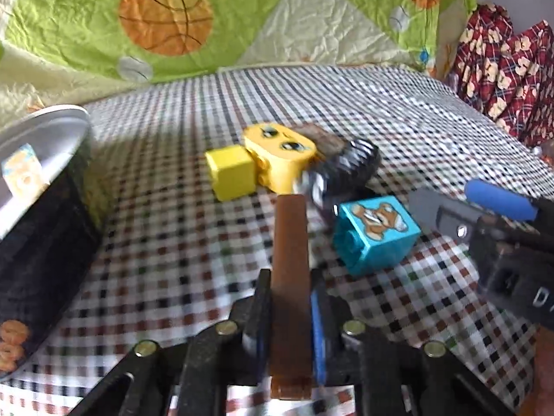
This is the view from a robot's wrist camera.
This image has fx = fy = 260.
Left/right direction to push the teal bear block near (376, 234) to the brown comb: left.
Carrying the teal bear block near (376, 234) to the yellow face block near (264, 161) means a horizontal move to the left in the frame.
the yellow face block near (264, 161) is the destination; in depth from the camera, the brown comb goes farther
Vertical direction of the yellow face block near (264, 161) from the teal bear block near (376, 234) in the frame: up
Toward the yellow face block near (264, 161), the brown comb must move in the image in this vertical direction: up.
